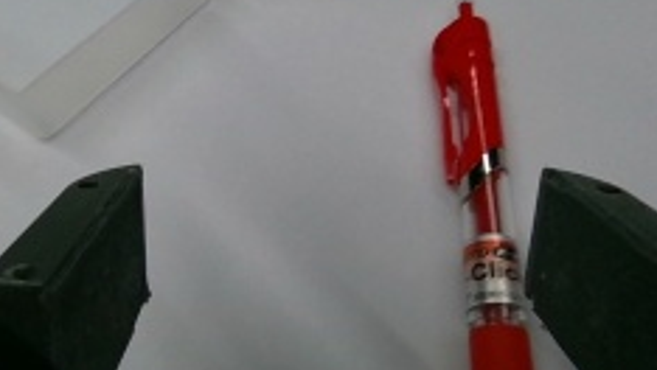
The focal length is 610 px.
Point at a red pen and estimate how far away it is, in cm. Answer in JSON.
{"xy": [473, 138], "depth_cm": 14.7}
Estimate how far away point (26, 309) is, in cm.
6.4
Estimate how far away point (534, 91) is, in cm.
16.3
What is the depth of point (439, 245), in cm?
13.9
